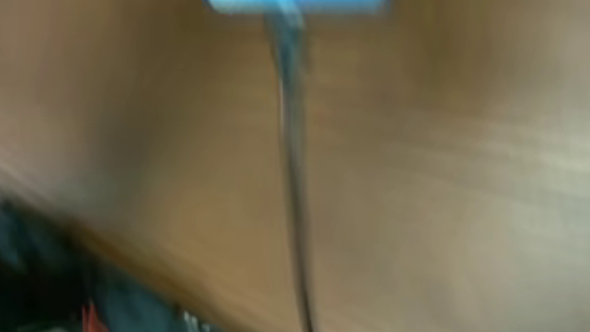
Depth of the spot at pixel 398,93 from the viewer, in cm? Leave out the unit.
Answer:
41.6
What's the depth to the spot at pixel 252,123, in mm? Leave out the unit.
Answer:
470
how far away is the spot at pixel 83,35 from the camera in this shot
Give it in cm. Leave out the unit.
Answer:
56.3
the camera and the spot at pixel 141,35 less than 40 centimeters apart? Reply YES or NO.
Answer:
NO
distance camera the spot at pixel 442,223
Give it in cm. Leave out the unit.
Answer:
39.0
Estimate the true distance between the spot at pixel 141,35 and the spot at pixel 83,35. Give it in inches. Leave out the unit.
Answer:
2.5
